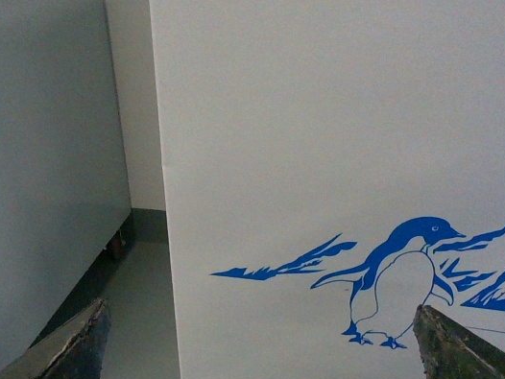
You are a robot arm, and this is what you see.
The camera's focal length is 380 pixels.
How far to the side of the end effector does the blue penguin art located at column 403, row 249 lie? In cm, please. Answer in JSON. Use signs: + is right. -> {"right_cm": 12.4}
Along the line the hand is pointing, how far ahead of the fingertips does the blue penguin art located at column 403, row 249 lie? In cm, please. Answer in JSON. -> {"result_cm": 16.6}
